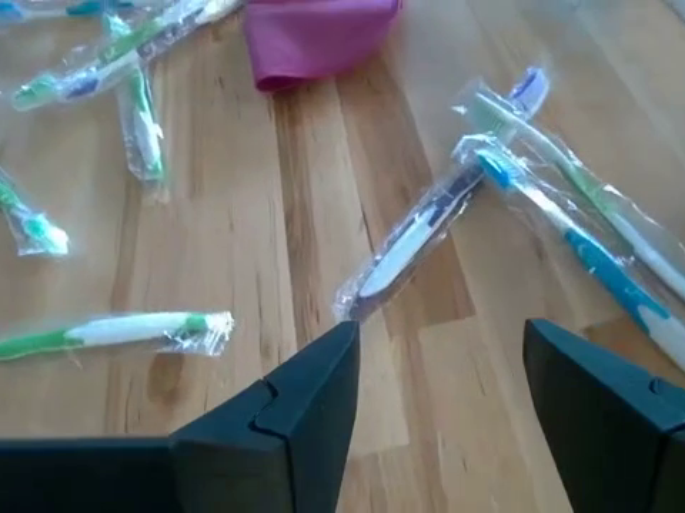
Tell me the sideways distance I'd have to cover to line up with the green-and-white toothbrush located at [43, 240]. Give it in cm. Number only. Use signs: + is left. +20.8
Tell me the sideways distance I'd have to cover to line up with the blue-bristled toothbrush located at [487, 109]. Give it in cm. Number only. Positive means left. -3.6
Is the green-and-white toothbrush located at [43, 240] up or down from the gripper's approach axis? down
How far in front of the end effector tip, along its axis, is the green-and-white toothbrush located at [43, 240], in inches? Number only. 5.5
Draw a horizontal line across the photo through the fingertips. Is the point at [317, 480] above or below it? below
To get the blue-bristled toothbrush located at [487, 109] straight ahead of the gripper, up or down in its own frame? up
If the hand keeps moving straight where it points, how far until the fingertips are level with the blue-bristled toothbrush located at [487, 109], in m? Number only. 0.184
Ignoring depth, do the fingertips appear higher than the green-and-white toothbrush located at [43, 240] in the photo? no
